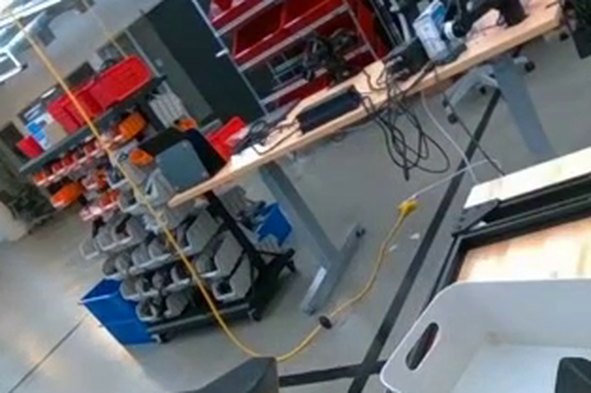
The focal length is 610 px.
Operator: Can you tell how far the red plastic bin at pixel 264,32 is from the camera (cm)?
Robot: 473.8 centimeters
